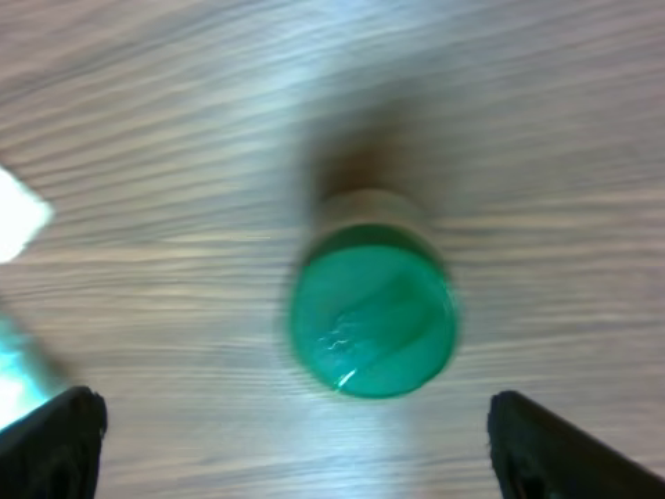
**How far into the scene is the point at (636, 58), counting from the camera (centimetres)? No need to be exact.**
20 cm

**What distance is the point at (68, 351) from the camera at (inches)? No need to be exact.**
11 in

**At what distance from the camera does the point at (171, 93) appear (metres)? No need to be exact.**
0.22 m

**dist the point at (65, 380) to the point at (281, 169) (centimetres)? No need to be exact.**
21 cm

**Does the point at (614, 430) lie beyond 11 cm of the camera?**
Yes

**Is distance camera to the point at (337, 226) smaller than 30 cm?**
Yes

